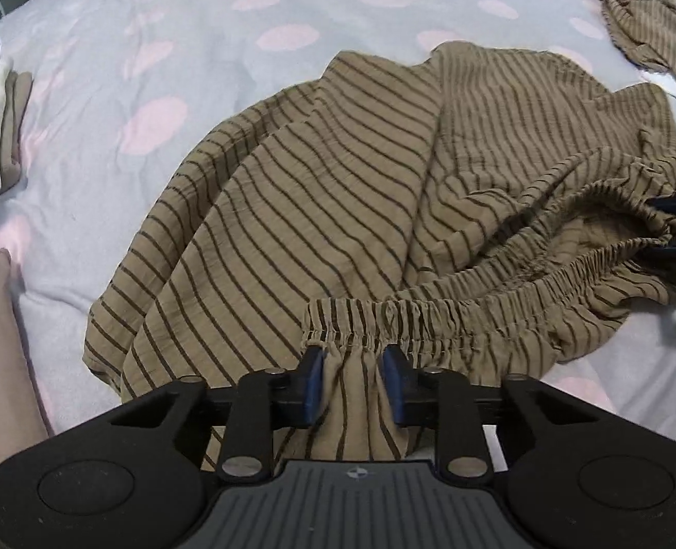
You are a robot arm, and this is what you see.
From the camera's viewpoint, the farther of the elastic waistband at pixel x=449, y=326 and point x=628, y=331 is point x=628, y=331.
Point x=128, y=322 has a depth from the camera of 19.7 centimeters.
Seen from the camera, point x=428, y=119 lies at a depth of 26.5 centimeters.
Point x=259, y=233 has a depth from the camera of 23.0 centimeters.
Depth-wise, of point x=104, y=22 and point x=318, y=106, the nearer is point x=318, y=106.
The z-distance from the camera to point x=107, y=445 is 6.0 centimeters.
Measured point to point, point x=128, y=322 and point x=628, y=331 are 33.9 centimeters apart.
